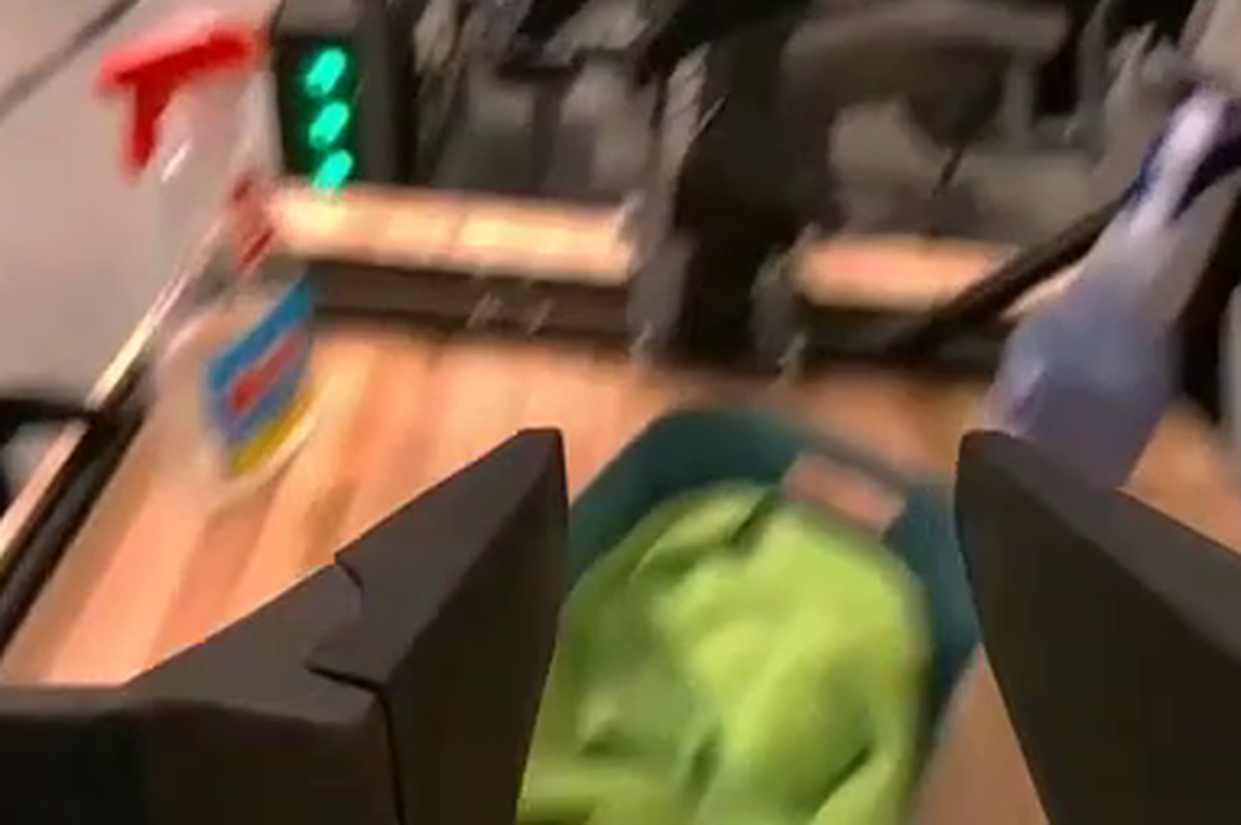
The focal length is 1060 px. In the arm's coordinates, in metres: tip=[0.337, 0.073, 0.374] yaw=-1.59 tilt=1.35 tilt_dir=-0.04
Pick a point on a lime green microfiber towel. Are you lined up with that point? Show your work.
Lime green microfiber towel: pixel (726, 729)
Spot straight below the gripper: below the image
Error right in the image ≈ 0.027 m
Error up in the image ≈ 0.163 m
Image right, in the arm's axes = (cos(yaw), sin(yaw)) = (cos(-1.59), sin(-1.59)) = (-0.019, -1.000)
Image up, in the arm's axes = (-sin(yaw), cos(yaw)) = (1.000, -0.019)
Move = error right · image right + error up · image up = 0.027 · (-0.019, -1.000) + 0.163 · (1.000, -0.019) = (0.162, -0.030) m
Target = tip + move = (0.337, 0.073) + (0.162, -0.030) = (0.499, 0.043) m
Distance to move = √(0.162² + (-0.030)²) = 0.165 m
Lined up (within 0.02 m)? 0.165 ≥ 0.02, so no
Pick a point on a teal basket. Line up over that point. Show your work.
Teal basket: pixel (696, 449)
Spot straight below the gripper: below the image
Error right in the image ≈ 0.019 m
Error up in the image ≈ 0.341 m
Image right, in the arm's axes = (cos(yaw), sin(yaw)) = (cos(-1.59), sin(-1.59)) = (-0.019, -1.000)
Image up, in the arm's axes = (-sin(yaw), cos(yaw)) = (1.000, -0.019)
Move = error right · image right + error up · image up = 0.019 · (-0.019, -1.000) + 0.341 · (1.000, -0.019) = (0.341, -0.025) m
Target = tip + move = (0.337, 0.073) + (0.341, -0.025) = (0.678, 0.048) m
Distance to move = √(0.341² + (-0.025)²) = 0.342 m
Lined up before moving (within 0.02 m)? 0.342 ≥ 0.02, so no
